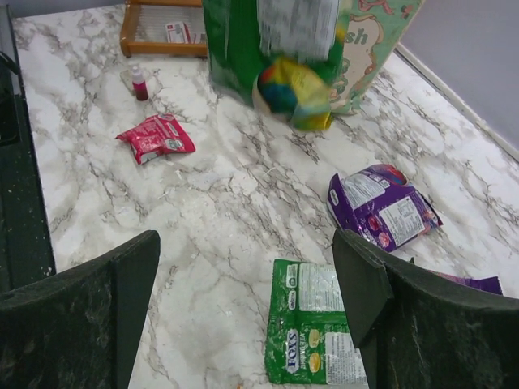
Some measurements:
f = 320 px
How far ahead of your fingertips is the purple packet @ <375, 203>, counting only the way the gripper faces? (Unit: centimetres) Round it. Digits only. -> 17
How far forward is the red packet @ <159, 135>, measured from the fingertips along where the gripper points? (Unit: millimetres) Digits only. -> 290
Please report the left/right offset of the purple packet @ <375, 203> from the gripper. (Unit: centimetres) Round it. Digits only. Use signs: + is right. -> +16
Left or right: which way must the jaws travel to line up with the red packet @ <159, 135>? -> left
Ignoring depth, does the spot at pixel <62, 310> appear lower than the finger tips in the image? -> yes
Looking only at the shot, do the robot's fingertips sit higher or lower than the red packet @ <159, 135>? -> lower
